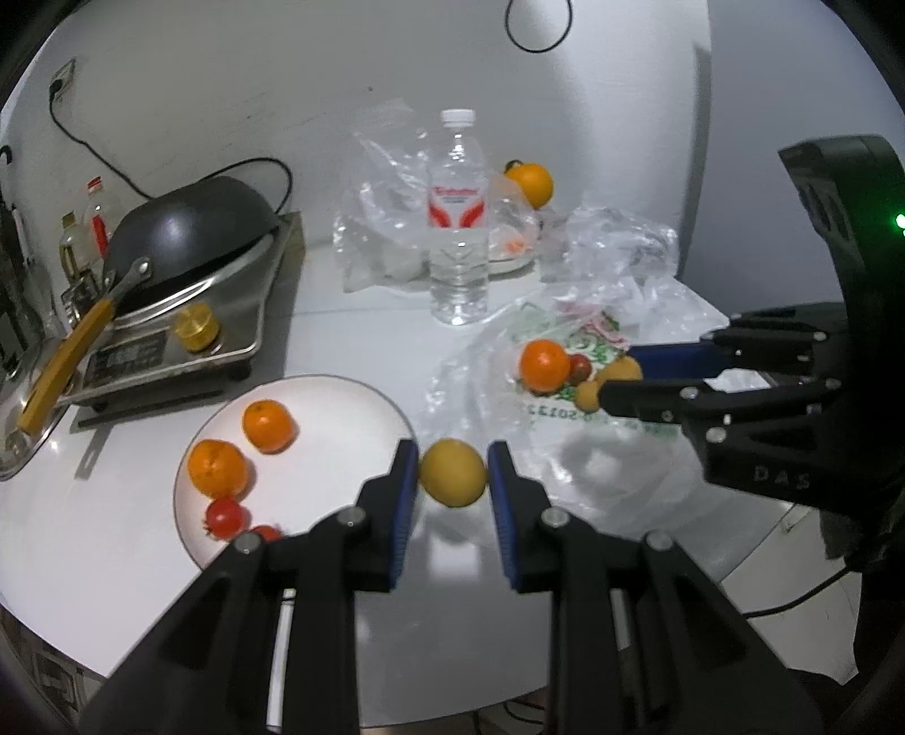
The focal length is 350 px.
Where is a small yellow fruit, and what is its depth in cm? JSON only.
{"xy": [453, 474], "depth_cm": 11.4}
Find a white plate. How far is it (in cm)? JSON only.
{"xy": [317, 396], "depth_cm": 26.0}
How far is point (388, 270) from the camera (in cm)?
44.7
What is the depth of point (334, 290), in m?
0.455
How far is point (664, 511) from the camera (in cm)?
19.4
